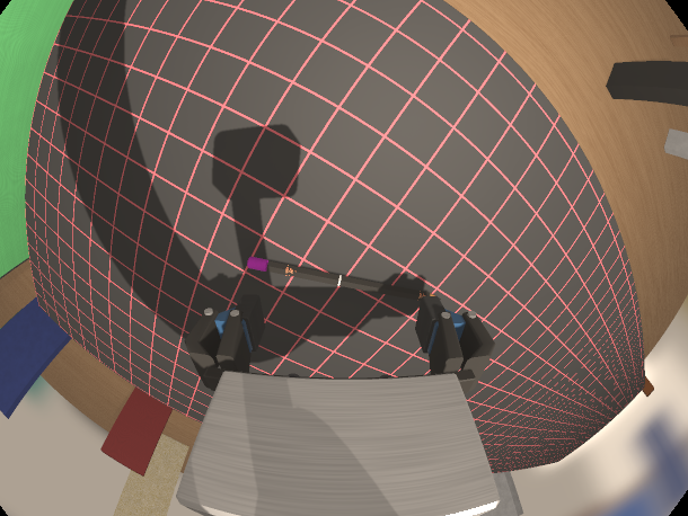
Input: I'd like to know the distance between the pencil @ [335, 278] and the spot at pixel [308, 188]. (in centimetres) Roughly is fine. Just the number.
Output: 6
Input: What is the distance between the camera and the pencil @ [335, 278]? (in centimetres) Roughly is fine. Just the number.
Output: 17
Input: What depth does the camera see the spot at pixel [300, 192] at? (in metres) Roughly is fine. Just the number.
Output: 0.15
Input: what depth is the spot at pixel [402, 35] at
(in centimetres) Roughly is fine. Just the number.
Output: 11
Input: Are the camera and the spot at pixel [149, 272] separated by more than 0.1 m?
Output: yes
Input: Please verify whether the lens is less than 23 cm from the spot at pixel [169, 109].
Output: yes
